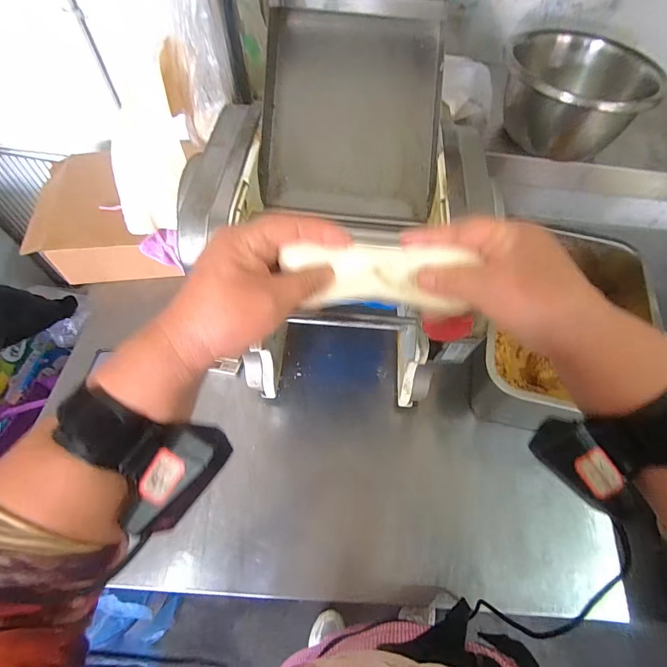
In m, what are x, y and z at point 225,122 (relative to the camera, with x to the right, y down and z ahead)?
(-0.111, -0.220, 0.424)

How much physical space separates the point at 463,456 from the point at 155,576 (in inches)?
18.39

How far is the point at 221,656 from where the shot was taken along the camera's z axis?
104.3 centimetres

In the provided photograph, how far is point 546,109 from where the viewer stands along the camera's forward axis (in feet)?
1.560

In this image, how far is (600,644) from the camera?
39.09 inches

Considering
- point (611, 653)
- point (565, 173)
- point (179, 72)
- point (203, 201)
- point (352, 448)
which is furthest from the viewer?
point (611, 653)

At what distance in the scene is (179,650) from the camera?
103.4 cm

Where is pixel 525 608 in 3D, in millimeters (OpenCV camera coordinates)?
(256, 366, 450)

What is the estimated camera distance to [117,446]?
8.77 inches

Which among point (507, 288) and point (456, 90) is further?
point (456, 90)

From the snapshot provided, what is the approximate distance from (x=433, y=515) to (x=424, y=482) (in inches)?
1.95

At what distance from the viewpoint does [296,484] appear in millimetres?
576

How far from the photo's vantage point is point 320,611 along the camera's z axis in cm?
111.3

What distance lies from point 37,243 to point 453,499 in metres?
0.838

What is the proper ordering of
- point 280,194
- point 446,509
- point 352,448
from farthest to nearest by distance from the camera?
point 352,448, point 446,509, point 280,194

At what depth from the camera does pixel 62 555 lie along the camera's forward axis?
0.711 ft

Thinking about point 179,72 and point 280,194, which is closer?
point 280,194

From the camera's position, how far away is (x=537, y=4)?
1.949ft

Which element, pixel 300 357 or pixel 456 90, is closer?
pixel 456 90

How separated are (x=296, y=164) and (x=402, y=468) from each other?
468 mm

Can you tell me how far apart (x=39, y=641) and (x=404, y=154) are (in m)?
0.494

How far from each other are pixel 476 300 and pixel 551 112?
1.297 ft

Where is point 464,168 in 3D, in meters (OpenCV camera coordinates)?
(0.134, -0.164, 0.379)
